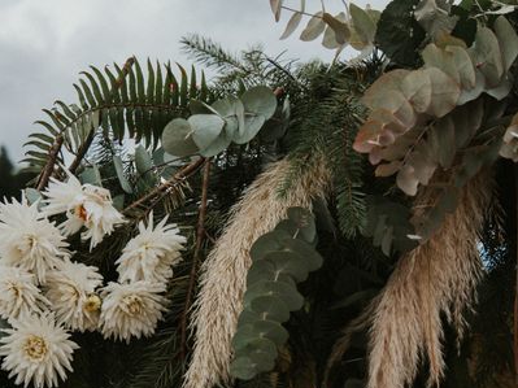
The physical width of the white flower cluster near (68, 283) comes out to 0.2 metres.
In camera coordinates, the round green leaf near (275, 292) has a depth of 1.4 metres.
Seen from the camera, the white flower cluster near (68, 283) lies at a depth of 1.5 metres.
